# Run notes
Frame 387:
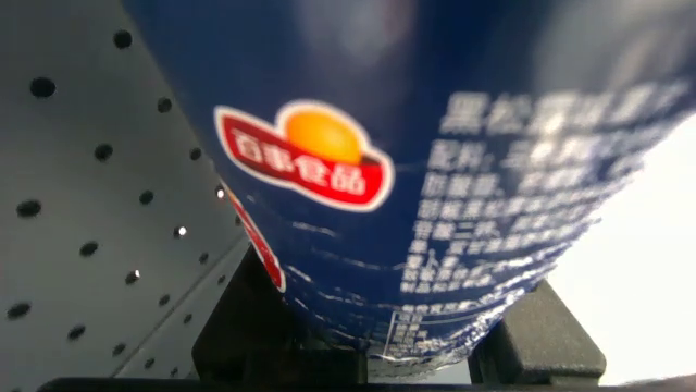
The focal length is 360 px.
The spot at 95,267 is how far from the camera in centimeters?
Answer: The camera's distance to the spot at 95,267 comes out to 12.1 centimeters.
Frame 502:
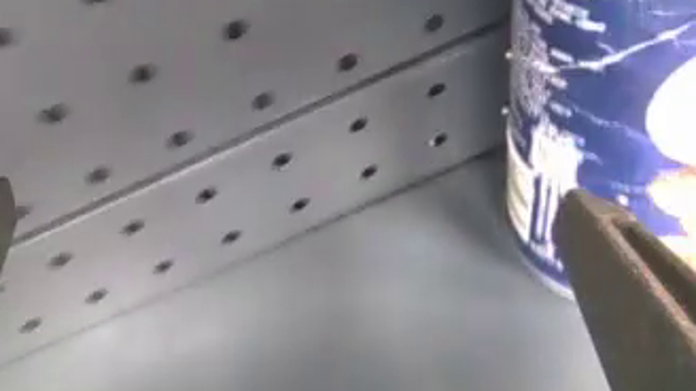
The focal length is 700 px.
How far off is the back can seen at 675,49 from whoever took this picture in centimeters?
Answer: The distance from the camera to the back can seen at 675,49 is 13.0 centimeters.
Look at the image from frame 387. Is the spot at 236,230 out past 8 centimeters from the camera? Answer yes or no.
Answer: yes
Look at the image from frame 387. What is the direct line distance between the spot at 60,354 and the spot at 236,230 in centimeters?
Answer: The 3D distance between the spot at 60,354 and the spot at 236,230 comes to 8.3 centimeters.
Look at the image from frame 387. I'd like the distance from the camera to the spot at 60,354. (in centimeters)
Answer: The spot at 60,354 has a depth from the camera of 12.3 centimeters.
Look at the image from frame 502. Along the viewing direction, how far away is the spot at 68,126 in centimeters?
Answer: The camera is separated from the spot at 68,126 by 16.6 centimeters.
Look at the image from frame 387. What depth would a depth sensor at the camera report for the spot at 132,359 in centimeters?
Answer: The spot at 132,359 sits 15.4 centimeters from the camera.
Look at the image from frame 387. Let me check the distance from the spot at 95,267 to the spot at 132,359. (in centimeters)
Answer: The distance of the spot at 95,267 from the spot at 132,359 is about 5.8 centimeters.
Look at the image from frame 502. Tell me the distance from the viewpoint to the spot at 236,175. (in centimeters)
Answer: As far as I can tell, the spot at 236,175 is 20.4 centimeters from the camera.
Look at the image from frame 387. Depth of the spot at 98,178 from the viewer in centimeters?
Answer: Relative to the camera, the spot at 98,178 sits at a depth of 10.9 centimeters.
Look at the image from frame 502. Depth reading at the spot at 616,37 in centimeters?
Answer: The camera's distance to the spot at 616,37 comes out to 13.3 centimeters.
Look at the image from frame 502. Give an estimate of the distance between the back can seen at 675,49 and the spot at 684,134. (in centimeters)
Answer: The 3D distance between the back can seen at 675,49 and the spot at 684,134 comes to 2.1 centimeters.
